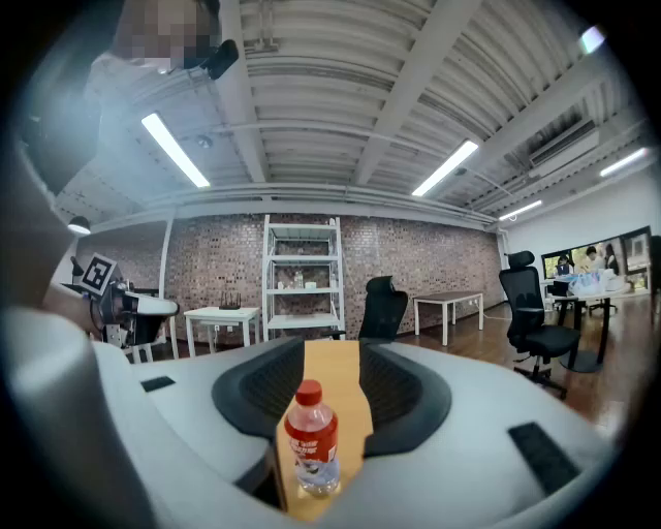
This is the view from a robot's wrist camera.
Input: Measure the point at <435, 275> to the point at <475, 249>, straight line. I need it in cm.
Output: 192.1 centimetres
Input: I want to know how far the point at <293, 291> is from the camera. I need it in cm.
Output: 184.7 centimetres
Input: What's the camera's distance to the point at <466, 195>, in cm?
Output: 286.0 centimetres
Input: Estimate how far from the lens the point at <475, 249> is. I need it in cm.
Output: 338.1 centimetres
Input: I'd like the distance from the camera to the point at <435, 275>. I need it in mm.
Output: 2959 millimetres
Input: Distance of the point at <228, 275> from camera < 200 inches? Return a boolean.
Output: true
